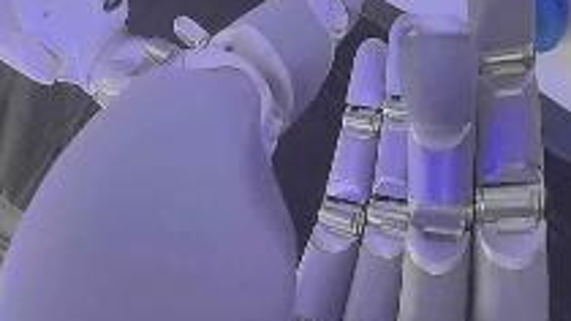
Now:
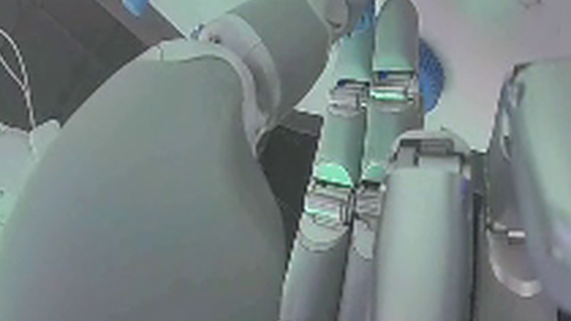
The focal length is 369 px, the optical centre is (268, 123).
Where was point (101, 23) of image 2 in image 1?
out of view
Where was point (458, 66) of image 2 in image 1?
out of view
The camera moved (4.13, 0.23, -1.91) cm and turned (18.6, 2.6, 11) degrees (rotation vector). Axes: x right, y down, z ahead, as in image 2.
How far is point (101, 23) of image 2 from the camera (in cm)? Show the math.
In image 1: out of view, so can't triangulate
Estimated depth ≈ 113.2 cm
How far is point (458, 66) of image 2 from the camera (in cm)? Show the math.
In image 1: out of view, so can't triangulate
Estimated depth ≈ 15.6 cm
